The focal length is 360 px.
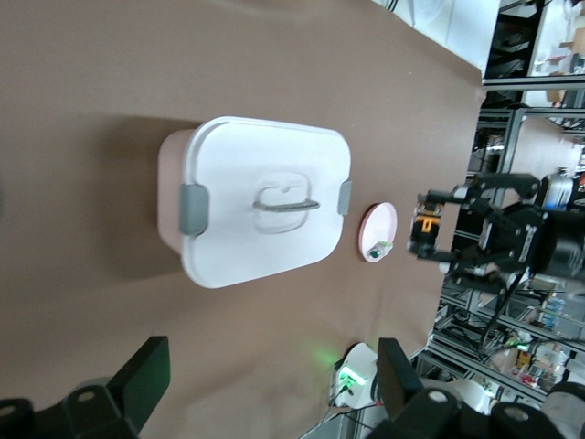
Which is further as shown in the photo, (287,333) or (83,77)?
(287,333)

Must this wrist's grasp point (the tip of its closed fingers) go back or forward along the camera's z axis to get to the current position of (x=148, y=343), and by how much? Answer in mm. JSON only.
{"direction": "back", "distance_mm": 22}

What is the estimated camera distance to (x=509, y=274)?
0.358m

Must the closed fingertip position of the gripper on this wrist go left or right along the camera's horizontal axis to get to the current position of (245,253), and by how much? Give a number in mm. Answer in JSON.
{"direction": "left", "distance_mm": 64}

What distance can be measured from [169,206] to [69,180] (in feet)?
0.438

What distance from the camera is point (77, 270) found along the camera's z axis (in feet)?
1.675

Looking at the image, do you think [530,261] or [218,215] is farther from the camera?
[218,215]

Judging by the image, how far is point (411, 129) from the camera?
1084 millimetres

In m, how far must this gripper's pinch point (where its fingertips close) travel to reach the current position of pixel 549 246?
0.310

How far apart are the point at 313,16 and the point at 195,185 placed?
481mm

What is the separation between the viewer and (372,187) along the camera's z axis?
1.004m

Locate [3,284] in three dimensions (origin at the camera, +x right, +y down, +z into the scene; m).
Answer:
(-0.376, 0.079, 0.452)

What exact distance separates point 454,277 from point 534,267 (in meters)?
0.076

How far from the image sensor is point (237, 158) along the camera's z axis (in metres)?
0.474

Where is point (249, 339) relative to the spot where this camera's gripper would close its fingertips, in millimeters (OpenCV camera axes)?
(-92, 200, 634)

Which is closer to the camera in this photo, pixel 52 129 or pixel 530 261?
pixel 530 261

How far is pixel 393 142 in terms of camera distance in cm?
102.8

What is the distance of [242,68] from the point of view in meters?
0.622

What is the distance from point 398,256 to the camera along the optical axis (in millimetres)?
1221

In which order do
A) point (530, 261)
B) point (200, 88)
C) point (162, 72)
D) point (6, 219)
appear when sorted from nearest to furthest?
point (530, 261) < point (6, 219) < point (162, 72) < point (200, 88)

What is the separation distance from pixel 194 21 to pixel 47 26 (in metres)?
0.201

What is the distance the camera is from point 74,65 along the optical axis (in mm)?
452

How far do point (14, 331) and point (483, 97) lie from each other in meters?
1.636

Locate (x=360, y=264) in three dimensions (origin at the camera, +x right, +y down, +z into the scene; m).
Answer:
(0.195, 0.123, 1.059)

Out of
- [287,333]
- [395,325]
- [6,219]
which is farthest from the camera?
[395,325]

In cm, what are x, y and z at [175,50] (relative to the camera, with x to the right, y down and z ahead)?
(-18.2, -26.3, 53.6)

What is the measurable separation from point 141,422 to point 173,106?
515mm
